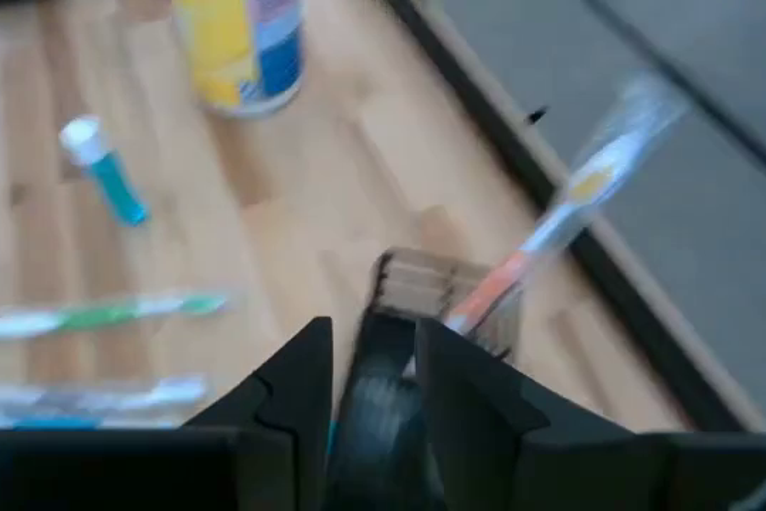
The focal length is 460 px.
Determine whether the toothbrush at (x=20, y=324) is within 30 in of the end-effector fingertips.
a. No
b. Yes

b. Yes

